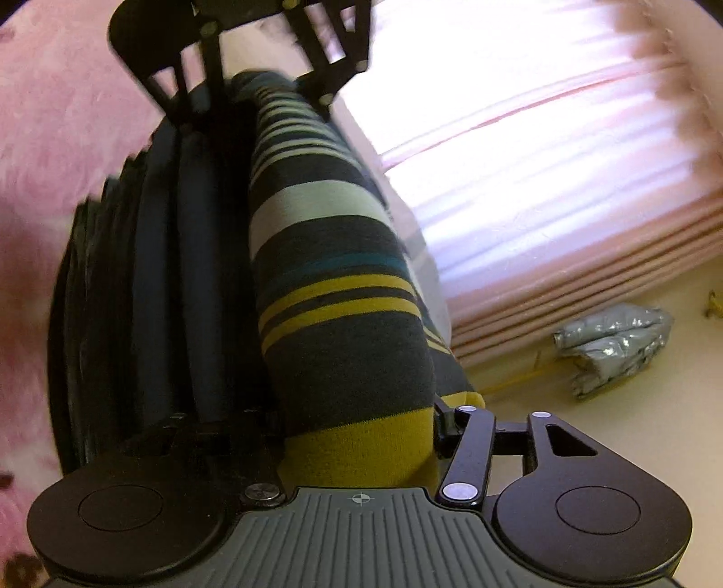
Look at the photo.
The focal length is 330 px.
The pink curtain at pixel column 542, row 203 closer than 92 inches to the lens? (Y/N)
Y
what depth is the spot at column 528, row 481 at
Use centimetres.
5.8 centimetres
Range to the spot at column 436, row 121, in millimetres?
1484 millimetres
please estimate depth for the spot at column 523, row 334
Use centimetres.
196.1 centimetres
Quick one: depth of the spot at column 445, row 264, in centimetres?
190.3 centimetres
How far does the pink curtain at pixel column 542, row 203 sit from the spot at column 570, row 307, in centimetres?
67.0 centimetres
